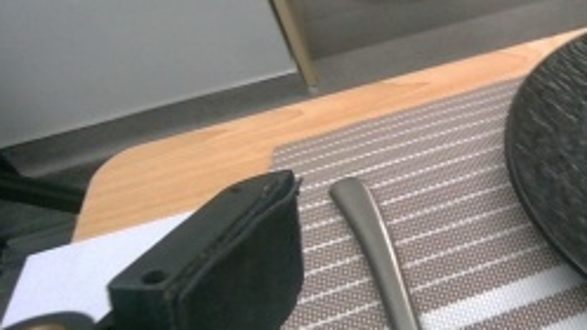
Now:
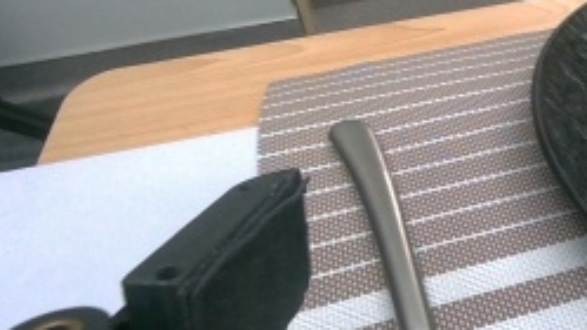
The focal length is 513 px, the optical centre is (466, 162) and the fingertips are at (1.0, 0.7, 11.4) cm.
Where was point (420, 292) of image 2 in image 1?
[417, 327]
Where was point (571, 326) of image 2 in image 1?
out of view
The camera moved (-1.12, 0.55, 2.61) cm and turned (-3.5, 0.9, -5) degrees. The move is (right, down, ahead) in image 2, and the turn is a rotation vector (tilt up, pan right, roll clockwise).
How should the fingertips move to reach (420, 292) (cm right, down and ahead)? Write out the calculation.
Same point in image 1: (417, 327)
Lens distortion: small
Without the rotation = (417, 327) rotated by (3.5, -0.9, 5) degrees = (397, 288)
Shift in x = 397 - 420 = -23 px
Pixels from centre = 397 - 466 = -69 px
Depth = (focal length * move right - pixels from centre * move ahead) / shift = (513 * (-1.12) - (-69) * 2.61) / (-23) = (-574.56 - (-180.09)) / (-23) = -394.47 / (-23) = 17.2 cm
Right of the camera = (x - centre x) * depth / focal length = (420 - 466) * 17.2 / 513 = -1.5 cm
Down from the camera = (y - centre y) * depth / focal length = (292 - 162) * 17.2 / 513 = 4.4 cm
From the fingertips = (right, down, depth) - fingertips = (-1.5, 4.4, 17.2) - (1.0, 0.7, 11.4) = (-2.5, 3.7, 5.8) cm
If I closed now, would that point be between the fingertips? no
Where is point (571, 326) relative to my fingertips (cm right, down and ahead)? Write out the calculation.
Same point in image 1: out of view, so can't triangulate
Depth by eye ~ 16.3 cm
Right of the camera = (x - centre x) * depth / focal length = (571 - 466) * 16.3 / 513 = 3.3 cm
Down from the camera = (y - centre y) * depth / focal length = (326 - 162) * 16.3 / 513 = 5.2 cm
From the fingertips = (right, down, depth) - fingertips = (3.3, 5.2, 16.3) - (1.0, 0.7, 11.4) = (2.3, 4.5, 4.9) cm
If I closed now, would that point be between the fingertips? no
